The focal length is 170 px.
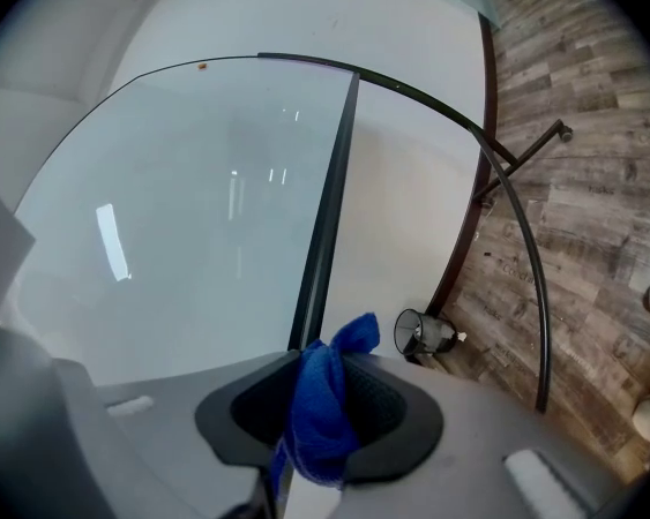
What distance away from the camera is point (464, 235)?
77.6 cm

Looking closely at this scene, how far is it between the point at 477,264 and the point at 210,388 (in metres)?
1.084

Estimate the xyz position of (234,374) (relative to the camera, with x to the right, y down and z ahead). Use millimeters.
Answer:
(-40, 52, 64)

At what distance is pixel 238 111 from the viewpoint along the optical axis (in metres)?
0.204

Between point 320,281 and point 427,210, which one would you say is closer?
point 320,281

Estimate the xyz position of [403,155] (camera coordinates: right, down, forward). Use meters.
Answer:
(0.340, -0.453, 0.662)

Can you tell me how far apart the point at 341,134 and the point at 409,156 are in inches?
25.30

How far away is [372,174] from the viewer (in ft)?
2.242

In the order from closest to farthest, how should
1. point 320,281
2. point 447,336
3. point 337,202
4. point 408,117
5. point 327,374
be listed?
point 327,374 → point 320,281 → point 337,202 → point 408,117 → point 447,336

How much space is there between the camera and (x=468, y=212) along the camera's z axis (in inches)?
29.19

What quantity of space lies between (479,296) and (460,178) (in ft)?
1.938

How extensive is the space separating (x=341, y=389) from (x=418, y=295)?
91.9 cm

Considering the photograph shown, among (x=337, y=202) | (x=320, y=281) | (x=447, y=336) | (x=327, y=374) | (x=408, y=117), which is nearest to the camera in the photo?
(x=327, y=374)

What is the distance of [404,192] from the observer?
2.323ft

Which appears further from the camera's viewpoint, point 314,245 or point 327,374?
point 314,245

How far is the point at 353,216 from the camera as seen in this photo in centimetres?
72.8

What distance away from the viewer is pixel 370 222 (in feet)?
2.421

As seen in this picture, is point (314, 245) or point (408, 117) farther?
point (408, 117)

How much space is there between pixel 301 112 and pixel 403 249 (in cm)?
70.9

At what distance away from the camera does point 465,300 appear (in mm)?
764

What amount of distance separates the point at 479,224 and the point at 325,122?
0.975 m

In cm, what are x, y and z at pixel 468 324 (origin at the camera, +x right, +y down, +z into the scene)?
(72.9, 32.4, 71.3)

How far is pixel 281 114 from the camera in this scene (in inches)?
8.52
